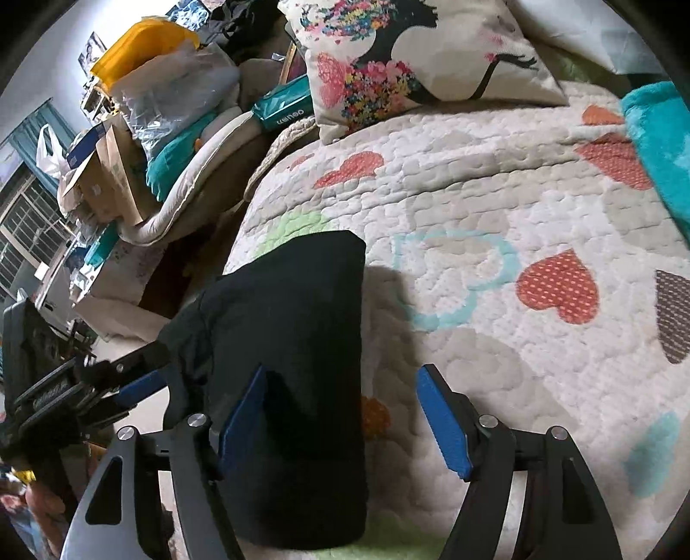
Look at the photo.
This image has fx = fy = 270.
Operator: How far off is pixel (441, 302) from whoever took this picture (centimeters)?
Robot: 17.3 cm
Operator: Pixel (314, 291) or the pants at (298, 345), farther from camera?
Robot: Pixel (314, 291)
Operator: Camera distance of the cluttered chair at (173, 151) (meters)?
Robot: 0.473 m
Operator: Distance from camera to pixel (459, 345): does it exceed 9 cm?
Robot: Yes
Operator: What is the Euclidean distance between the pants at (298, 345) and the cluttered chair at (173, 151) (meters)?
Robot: 0.633 m
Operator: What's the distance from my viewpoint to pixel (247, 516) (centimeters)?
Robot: 8.2 cm
